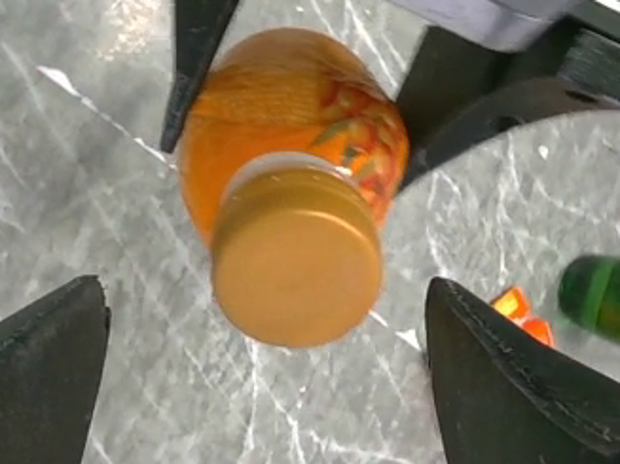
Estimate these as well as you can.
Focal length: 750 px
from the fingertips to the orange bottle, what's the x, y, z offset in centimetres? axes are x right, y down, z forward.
(0.7, -3.2, 3.6)
